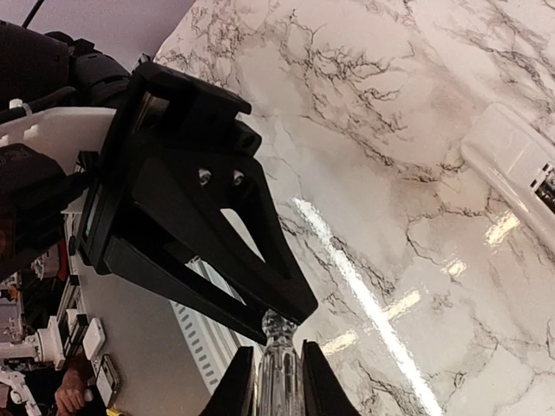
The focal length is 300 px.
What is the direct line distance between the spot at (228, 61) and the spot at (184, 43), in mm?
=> Estimated: 147 mm.
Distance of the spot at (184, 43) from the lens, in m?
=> Around 0.428 m.
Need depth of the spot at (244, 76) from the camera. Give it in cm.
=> Estimated at 32.2 cm.
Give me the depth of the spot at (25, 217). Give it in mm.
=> Roughly 66 mm.
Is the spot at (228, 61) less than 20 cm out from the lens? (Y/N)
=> N
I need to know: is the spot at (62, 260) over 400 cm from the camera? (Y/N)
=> N
